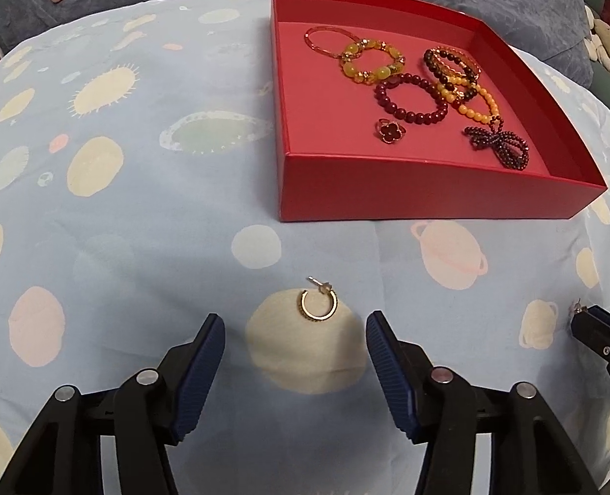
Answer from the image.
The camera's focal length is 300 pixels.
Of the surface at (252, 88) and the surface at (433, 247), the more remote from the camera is the surface at (252, 88).
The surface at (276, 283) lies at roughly fourteen centimetres from the camera.
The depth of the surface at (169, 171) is sixteen centimetres.
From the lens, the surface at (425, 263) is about fifteen centimetres away.
